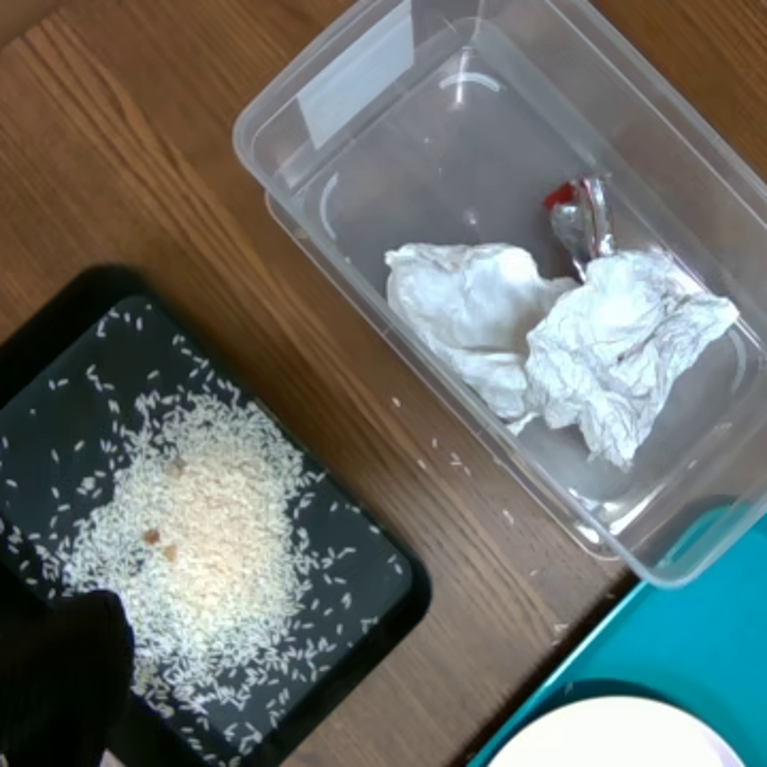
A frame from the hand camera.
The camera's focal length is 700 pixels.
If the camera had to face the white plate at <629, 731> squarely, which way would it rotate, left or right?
right

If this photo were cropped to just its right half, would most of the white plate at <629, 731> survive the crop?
yes

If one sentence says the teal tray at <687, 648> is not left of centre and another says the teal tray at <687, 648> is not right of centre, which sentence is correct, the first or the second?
the first

